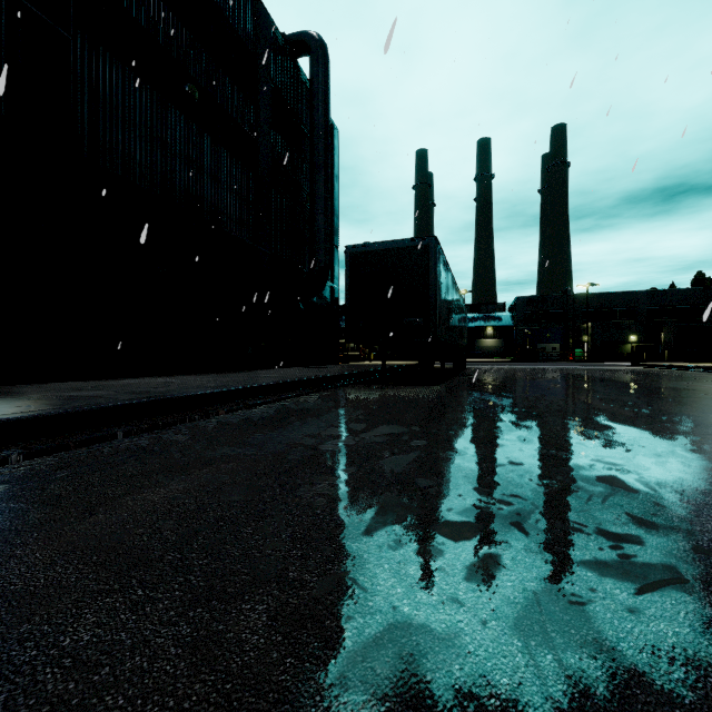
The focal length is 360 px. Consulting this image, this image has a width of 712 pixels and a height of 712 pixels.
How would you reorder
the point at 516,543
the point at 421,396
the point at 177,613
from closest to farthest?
the point at 177,613
the point at 516,543
the point at 421,396

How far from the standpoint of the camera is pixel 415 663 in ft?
3.10

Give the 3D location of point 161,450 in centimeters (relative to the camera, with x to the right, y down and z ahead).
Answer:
(-168, 81, 309)

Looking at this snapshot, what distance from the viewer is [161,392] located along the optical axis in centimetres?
540

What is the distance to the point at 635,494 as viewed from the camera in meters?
2.09

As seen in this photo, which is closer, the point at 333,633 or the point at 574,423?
the point at 333,633

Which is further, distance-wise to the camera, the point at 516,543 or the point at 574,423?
the point at 574,423

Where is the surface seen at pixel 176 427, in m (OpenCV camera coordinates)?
(-2.04, 0.81, 4.04)

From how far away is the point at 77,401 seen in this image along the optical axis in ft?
14.2

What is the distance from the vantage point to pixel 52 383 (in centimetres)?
717

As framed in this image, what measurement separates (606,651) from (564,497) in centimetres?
118

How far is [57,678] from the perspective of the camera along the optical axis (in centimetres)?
90

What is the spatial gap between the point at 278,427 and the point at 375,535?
2614 mm

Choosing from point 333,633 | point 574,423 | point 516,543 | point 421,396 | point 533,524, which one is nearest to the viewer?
point 333,633

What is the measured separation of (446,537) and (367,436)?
2024mm

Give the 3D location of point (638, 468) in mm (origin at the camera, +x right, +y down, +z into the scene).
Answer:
(2035, 815, 2568)

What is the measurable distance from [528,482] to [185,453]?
2.64 metres

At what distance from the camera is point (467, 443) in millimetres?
3322

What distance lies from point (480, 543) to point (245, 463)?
1.80 meters

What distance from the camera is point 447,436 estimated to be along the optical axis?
3598 millimetres

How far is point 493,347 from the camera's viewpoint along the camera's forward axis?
212 feet

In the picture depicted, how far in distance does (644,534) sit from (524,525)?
515mm

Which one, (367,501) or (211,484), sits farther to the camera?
(211,484)
